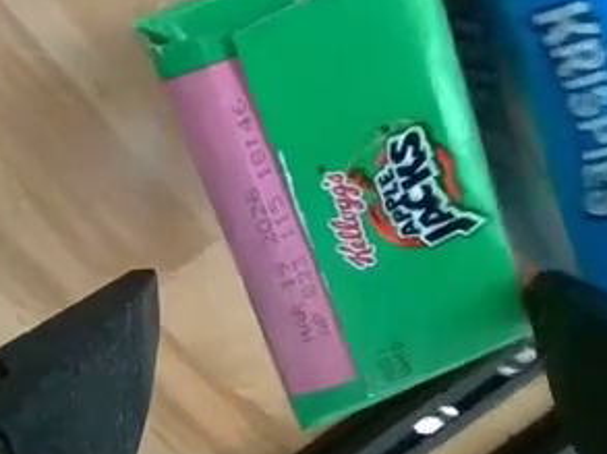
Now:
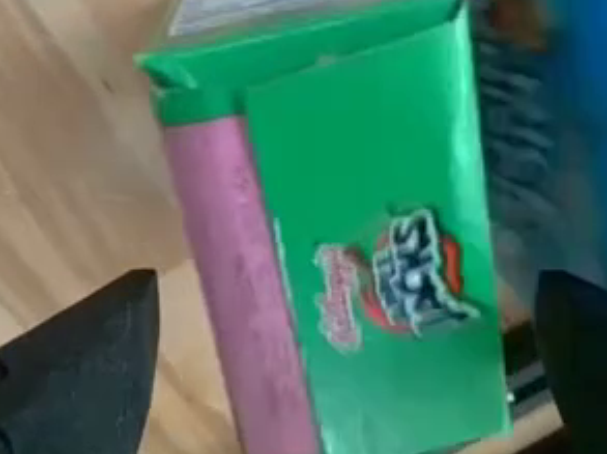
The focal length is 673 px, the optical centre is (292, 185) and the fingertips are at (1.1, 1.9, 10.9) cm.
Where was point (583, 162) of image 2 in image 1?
[518, 87]
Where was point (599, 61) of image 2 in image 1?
out of view
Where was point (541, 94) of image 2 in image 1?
[481, 34]
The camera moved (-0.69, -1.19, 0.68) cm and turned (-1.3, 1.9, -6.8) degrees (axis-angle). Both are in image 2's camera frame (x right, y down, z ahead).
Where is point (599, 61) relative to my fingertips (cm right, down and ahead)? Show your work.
In image 1: out of view, so can't triangulate
Depth by eye: about 9.2 cm
Right of the camera = (x - centre x) * depth / focal length = (599 - 292) * 9.2 / 673 = 4.2 cm
Down from the camera = (y - centre y) * depth / focal length = (61 - 185) * 9.2 / 673 = -1.7 cm
From the fingertips = (right, down, depth) - fingertips = (4.2, -1.7, 9.2) - (1.1, 1.9, 10.9) = (3.1, -3.6, -1.7) cm
If I closed now, would that point be between the fingertips? no
